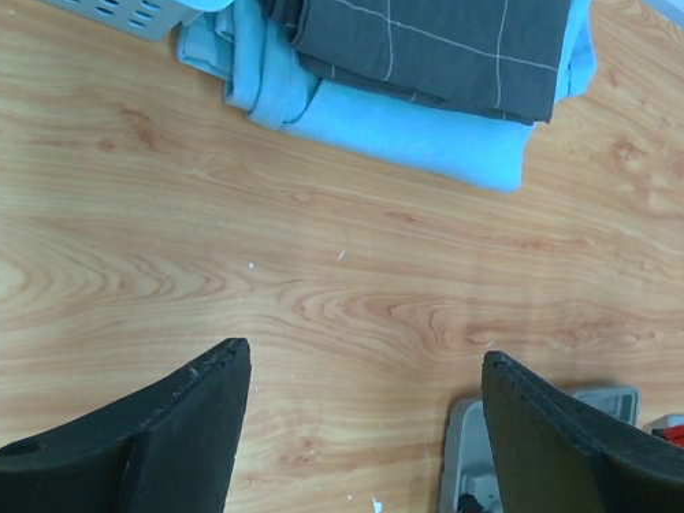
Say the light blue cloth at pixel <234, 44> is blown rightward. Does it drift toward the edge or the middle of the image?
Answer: the middle
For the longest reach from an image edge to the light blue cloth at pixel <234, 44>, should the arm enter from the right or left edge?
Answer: right
